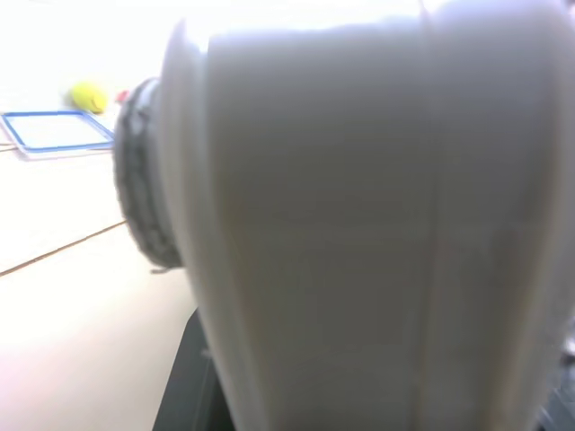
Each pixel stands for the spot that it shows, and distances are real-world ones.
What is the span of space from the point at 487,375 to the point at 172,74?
0.065m

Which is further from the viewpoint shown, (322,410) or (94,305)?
(94,305)

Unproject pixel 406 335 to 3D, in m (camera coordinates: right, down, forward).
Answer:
(0.018, 0.018, 0.053)

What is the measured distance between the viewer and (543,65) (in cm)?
4.4

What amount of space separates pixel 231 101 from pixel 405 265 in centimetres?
3.3

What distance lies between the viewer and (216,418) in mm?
58

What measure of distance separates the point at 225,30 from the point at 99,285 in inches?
11.79

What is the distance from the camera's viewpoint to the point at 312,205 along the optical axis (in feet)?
0.159

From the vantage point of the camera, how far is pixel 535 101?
45mm

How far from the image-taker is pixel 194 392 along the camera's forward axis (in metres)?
0.062

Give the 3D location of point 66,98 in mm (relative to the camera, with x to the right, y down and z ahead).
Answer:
(-408, -219, 645)

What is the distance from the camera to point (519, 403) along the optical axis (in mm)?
56

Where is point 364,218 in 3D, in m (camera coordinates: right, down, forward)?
(0.011, 0.000, 0.049)

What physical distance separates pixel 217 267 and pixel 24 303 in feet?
0.949

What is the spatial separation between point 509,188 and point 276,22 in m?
0.038

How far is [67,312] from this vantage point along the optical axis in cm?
26.5

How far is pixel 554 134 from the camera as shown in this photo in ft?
0.143

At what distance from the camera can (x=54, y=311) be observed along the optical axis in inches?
10.36

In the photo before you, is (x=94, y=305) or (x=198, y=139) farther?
(x=94, y=305)

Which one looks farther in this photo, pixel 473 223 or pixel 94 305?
pixel 94 305
